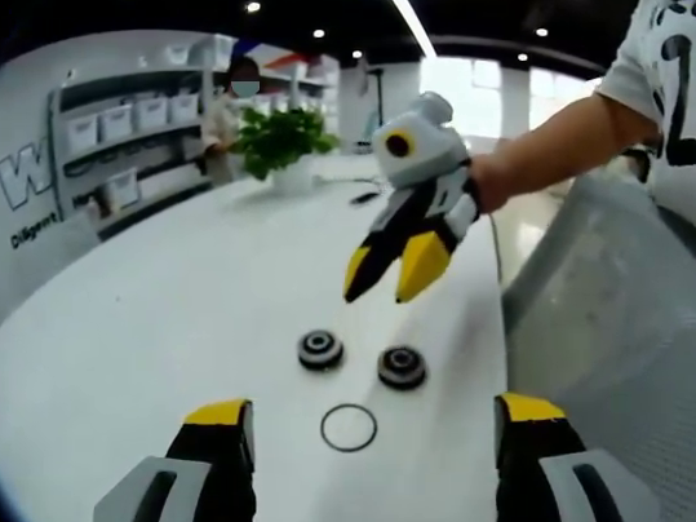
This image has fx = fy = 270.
- How far away from the viewer does the point at (524, 407) sit (m)? Answer in JSON.
- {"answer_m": 0.077}
- how far is the point at (497, 199) from the point at (269, 284) in real life
In m, please. Answer in JSON.
- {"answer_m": 0.314}
- depth of the point at (181, 190)
In m, please. Answer in JSON.
- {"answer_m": 2.254}
- is the camera less than 0.2 m away from the point at (269, 284)
Answer in JSON.
- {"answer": false}
- How far is the point at (497, 199) from where the picture was taken (m)? Answer in JSON.
- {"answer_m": 0.260}
- Which is the more faraway one, the point at (564, 82) or the point at (314, 390)? Answer in JSON.
- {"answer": "point at (564, 82)"}
- Guess how far the point at (296, 371) is from the lens. In m, please. Answer in JSON.
- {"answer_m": 0.239}
